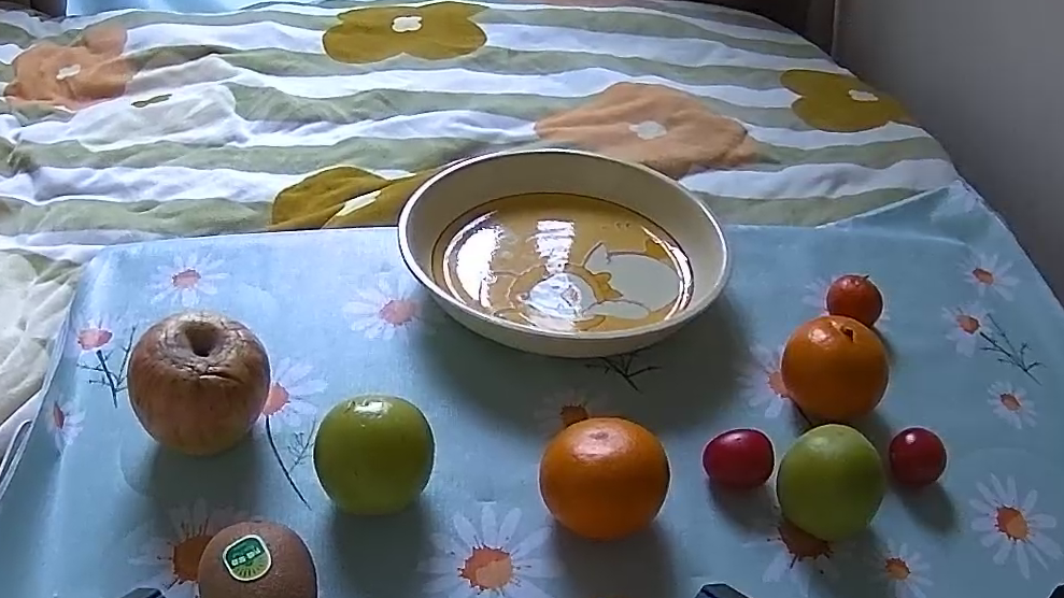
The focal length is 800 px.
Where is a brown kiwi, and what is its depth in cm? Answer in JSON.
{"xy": [254, 572], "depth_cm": 31.3}
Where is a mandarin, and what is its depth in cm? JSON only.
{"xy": [606, 466], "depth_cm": 33.7}
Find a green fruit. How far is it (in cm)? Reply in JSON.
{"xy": [373, 451], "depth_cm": 34.8}
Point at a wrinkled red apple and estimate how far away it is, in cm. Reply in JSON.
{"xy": [200, 369], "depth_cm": 36.2}
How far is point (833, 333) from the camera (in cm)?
38.2
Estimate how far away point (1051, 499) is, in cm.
35.6
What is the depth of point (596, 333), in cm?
40.3
